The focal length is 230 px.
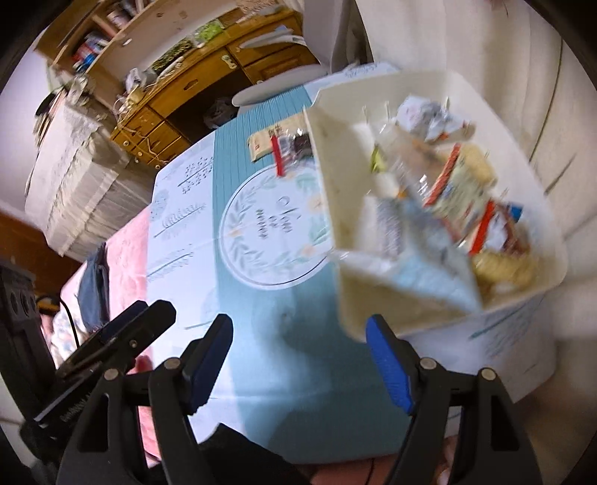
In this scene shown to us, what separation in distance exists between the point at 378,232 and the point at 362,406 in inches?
7.84

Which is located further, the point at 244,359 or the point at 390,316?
the point at 244,359

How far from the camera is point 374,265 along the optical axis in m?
0.159

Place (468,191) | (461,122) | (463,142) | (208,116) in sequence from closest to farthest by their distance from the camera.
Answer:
(468,191), (461,122), (463,142), (208,116)

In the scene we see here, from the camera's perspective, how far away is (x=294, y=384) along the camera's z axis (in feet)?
0.836

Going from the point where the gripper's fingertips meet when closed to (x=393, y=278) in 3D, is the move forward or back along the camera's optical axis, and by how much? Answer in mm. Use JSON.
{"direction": "forward", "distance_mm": 21}

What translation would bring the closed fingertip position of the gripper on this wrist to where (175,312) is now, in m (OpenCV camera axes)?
(-0.085, 0.001, 0.006)

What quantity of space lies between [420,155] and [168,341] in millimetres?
464

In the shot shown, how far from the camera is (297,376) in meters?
0.257

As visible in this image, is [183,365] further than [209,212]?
No

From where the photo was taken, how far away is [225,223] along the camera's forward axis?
360mm

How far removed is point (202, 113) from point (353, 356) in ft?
5.476

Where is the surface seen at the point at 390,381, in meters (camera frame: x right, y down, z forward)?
(0.038, 0.052, 0.079)

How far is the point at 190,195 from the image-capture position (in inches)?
16.46

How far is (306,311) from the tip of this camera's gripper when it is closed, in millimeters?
149

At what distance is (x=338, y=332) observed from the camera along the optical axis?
10.06 inches

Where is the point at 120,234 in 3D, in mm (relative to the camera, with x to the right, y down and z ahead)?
(-768, -99, 755)

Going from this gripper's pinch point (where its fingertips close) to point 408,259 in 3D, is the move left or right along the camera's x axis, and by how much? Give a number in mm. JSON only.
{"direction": "right", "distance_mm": 77}

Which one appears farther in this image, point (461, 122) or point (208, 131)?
point (208, 131)

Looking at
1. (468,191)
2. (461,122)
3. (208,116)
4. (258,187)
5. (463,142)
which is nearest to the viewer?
(468,191)

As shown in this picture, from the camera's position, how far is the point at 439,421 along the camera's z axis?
4.5 cm

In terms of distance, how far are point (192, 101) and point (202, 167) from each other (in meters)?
1.198

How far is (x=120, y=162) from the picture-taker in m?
1.011

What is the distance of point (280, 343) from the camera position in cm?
27.6

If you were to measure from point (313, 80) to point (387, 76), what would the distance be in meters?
0.237

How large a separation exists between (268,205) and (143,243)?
0.587 m

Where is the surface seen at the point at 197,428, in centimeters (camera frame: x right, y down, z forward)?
(-17.6, 29.6, 28.1)
